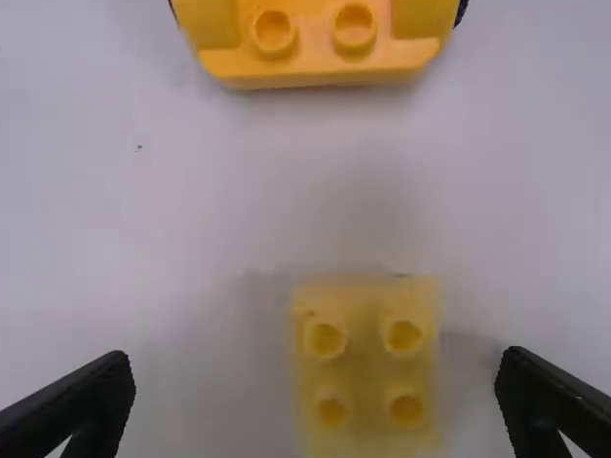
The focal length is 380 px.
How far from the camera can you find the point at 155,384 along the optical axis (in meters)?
0.11

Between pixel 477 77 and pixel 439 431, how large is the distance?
0.292ft

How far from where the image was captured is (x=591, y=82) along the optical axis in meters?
0.09

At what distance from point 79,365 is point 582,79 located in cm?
16.0

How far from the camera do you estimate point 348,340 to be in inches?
3.35

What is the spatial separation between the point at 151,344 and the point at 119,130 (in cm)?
6.3

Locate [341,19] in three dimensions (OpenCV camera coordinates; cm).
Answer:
(0.7, -4.3, 7.7)

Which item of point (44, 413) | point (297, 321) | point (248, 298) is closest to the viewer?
point (44, 413)

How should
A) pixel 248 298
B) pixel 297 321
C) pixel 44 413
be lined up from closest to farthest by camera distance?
pixel 44 413
pixel 297 321
pixel 248 298

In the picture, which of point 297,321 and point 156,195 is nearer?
point 297,321

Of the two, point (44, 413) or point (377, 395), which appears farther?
point (377, 395)

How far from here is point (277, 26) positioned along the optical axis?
0.08 m

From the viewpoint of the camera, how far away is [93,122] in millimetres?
109

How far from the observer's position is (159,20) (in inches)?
4.07

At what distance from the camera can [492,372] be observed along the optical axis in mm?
101

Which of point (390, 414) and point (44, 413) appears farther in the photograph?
point (390, 414)

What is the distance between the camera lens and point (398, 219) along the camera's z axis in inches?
3.94

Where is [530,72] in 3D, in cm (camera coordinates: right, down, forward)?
(5.6, -3.9, 9.3)

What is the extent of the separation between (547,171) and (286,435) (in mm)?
101

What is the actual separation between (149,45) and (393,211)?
0.08 meters

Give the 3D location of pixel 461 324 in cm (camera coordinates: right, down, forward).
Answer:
(4.2, 2.6, 10.1)

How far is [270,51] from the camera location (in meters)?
0.08

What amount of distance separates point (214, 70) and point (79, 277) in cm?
7.4
